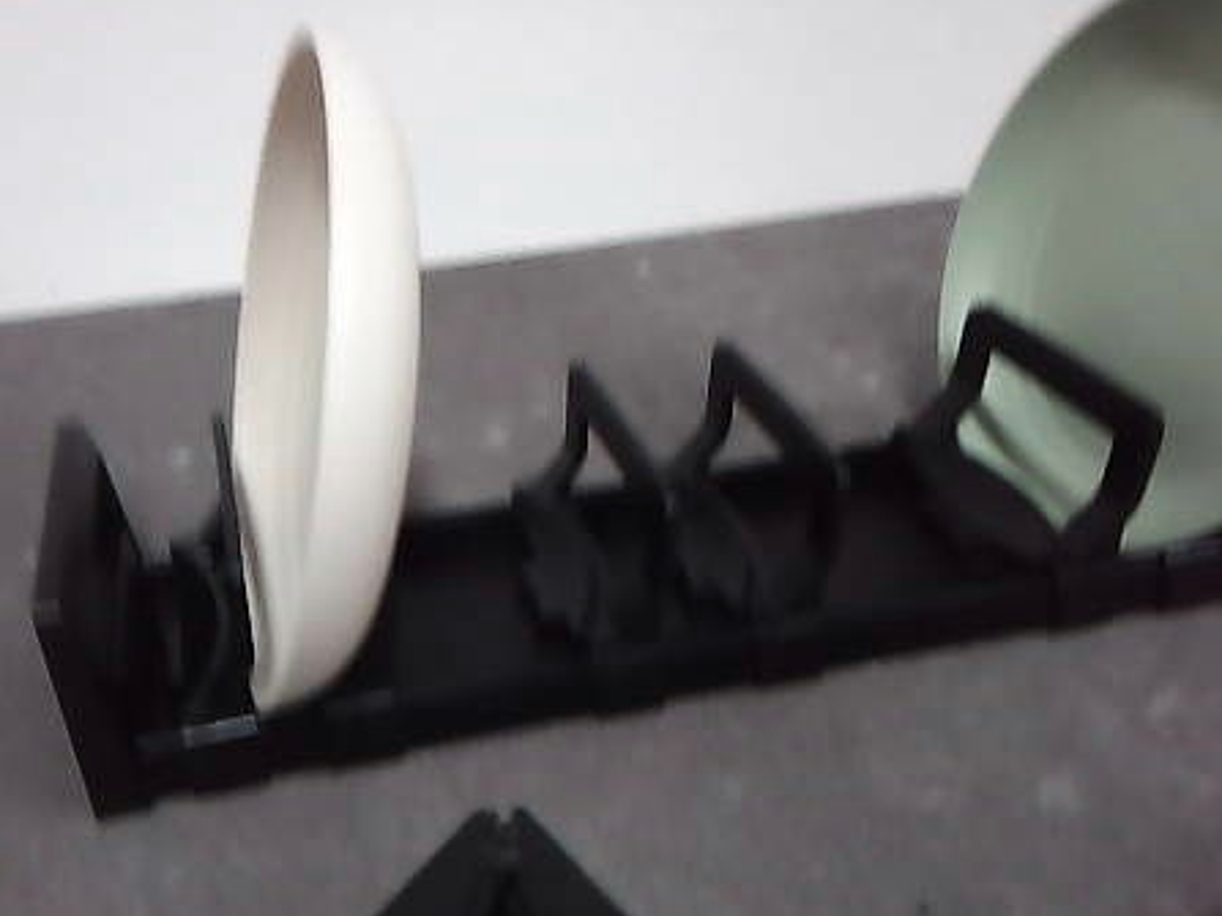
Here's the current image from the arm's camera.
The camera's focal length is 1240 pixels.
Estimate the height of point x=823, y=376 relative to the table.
Its height is 0.0 cm.
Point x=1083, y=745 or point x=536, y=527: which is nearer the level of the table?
It's point x=1083, y=745.
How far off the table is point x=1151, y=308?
Its height is 8.1 cm.
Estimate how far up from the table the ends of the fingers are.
I'd estimate 16.9 cm.
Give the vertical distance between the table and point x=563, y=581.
It's 2.0 cm up.
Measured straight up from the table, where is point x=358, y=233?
It's 17.2 cm up.
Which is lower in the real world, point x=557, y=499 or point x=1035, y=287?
Point x=557, y=499 is lower.
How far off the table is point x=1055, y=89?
Its height is 13.9 cm.
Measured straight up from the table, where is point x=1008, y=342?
It's 6.6 cm up.
